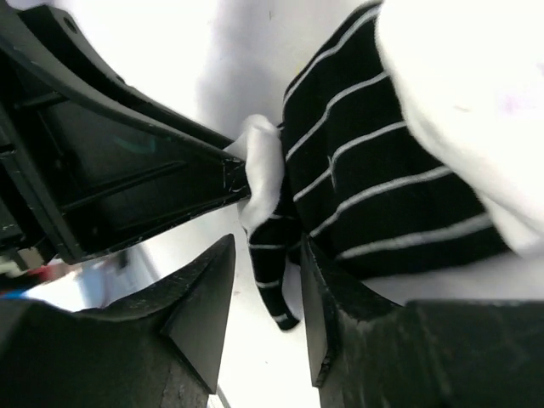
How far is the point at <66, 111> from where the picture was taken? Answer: That's 123 millimeters.
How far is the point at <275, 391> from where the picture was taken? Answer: That's 212 millimeters.
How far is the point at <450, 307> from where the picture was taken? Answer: That's 33 millimeters.
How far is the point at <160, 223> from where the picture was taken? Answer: That's 143 millimeters.
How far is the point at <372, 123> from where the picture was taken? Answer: That's 102 millimeters.
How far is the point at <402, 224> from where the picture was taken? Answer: That's 103 millimeters.
